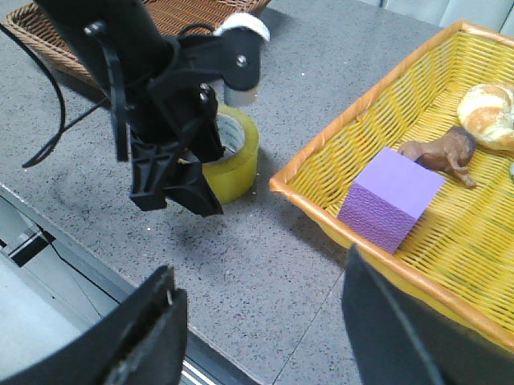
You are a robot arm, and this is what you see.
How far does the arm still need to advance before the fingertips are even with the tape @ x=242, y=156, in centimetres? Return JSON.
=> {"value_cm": 27.5}
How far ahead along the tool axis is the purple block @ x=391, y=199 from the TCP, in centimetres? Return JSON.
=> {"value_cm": 20.3}
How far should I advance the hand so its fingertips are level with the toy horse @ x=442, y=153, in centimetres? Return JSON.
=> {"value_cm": 30.7}
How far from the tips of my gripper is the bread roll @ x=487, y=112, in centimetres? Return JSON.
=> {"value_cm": 42.3}
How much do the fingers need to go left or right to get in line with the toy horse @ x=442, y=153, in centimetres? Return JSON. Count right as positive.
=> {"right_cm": 19.3}
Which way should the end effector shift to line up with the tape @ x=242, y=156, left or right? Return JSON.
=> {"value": "left"}
